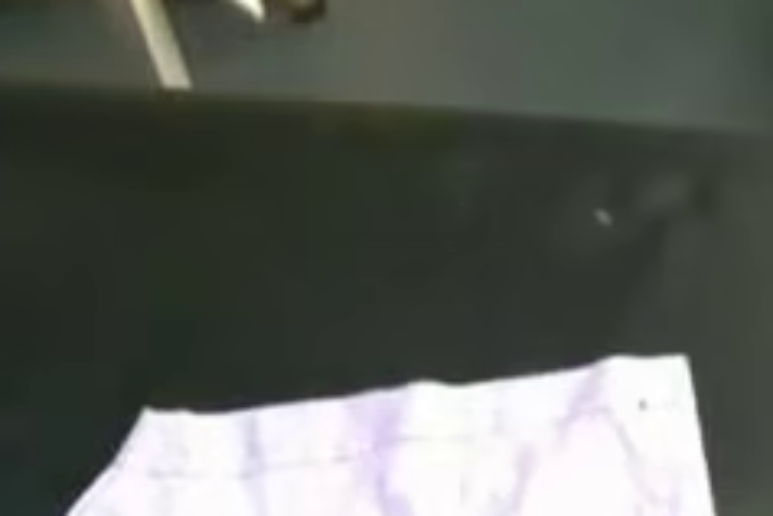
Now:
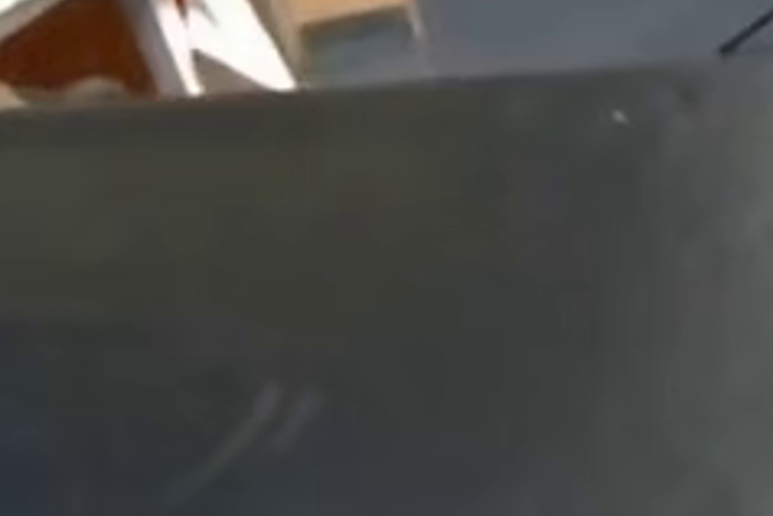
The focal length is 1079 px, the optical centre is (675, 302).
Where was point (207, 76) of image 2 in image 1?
out of view
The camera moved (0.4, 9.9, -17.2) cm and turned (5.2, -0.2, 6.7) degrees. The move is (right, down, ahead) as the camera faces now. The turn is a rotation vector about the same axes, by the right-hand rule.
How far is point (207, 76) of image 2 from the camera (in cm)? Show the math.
Match in image 1: out of view, so can't triangulate
Estimated depth ≈ 129.0 cm
